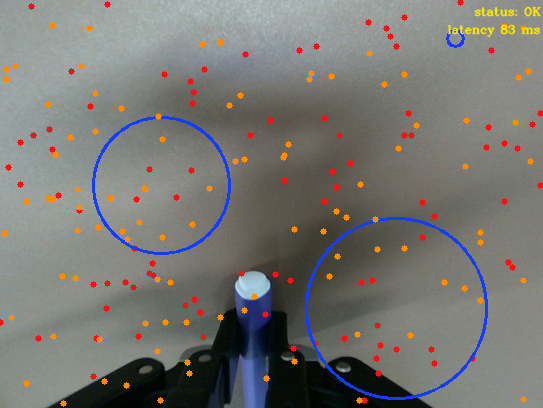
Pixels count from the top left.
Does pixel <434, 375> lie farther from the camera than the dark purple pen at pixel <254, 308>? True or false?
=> true
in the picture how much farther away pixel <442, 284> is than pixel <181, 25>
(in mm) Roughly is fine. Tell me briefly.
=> Looks like 47 millimetres.
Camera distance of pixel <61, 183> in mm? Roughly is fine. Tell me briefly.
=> Estimated at 120 millimetres.
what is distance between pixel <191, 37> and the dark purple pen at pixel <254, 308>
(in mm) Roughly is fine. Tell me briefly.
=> Roughly 103 millimetres in a straight line.
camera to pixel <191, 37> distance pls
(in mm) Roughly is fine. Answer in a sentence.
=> Pixel <191, 37> sits about 101 millimetres away.
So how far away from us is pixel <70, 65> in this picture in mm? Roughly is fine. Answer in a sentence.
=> I'd estimate 104 millimetres.
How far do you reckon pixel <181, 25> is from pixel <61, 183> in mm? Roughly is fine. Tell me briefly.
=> Best guess: 71 millimetres.
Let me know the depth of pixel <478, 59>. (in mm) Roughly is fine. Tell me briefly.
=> Estimated at 107 millimetres.
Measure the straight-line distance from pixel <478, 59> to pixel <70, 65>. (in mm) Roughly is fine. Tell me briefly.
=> roughly 132 millimetres
